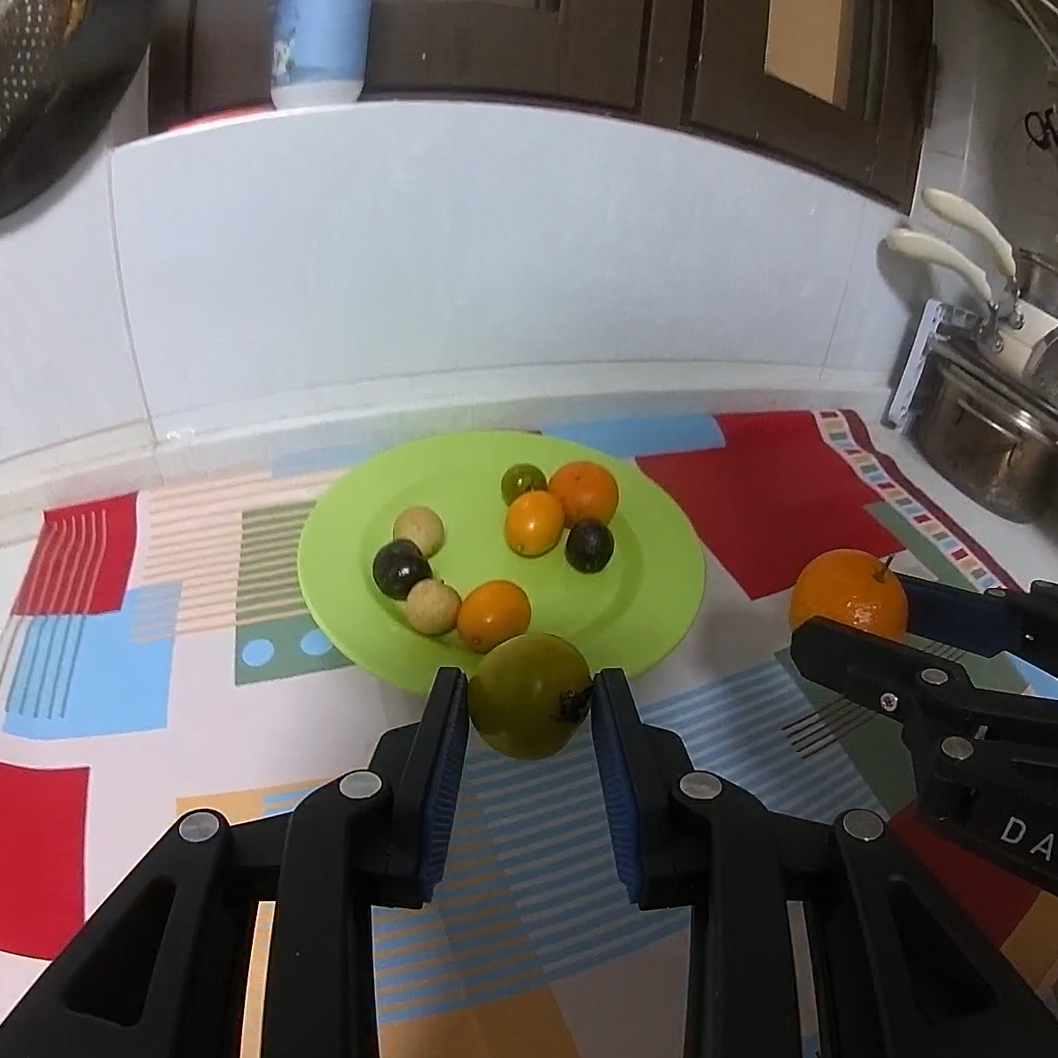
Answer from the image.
Prompt: In a mirror-image copy of the picture, is the orange at pixel (843,585) farther right than the yellow-green fruit at pixel (528,693)? Return JSON.
Response: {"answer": "no"}

Prompt: If the orange at pixel (843,585) were pushed directly away from the yellow-green fruit at pixel (528,693), would it move to the right or left in the image? Return JSON.
Response: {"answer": "right"}

